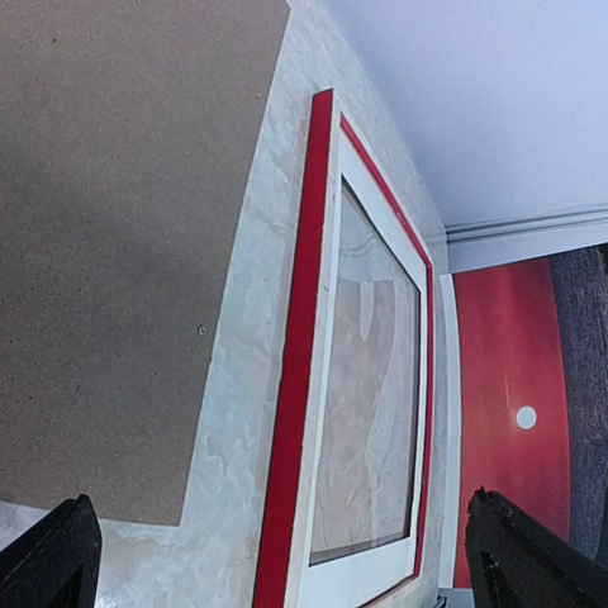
Relative to the gripper, how far over to the left or right is the brown backing board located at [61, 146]?
Close to 82 millimeters left.
wrist view, how much up or down to line the jaws with the brown backing board?
Moving 75 millimeters up aligns it.
